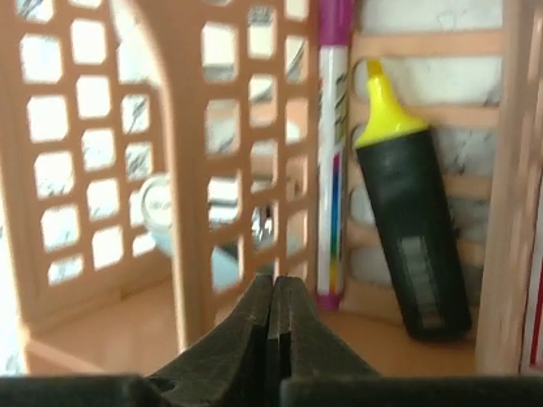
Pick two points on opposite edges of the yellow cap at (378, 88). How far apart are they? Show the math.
True span ≈ 2.8 cm
Opposite edges: (371, 61), (392, 137)
Apparent span = √((392 - 371)² + (137 - 61)²) = 79 px
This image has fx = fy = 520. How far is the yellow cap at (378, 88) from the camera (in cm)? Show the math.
Distance = focal length · true span / apparent span = 520 · 2.8 / 79 = 18.4 cm
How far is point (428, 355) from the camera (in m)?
0.182
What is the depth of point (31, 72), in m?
0.290
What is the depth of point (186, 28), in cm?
12.7
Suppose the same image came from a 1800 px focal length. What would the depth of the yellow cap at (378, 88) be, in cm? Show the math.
Distance = focal length · true span / apparent span = 1800 · 2.8 / 79 = 63.8 cm
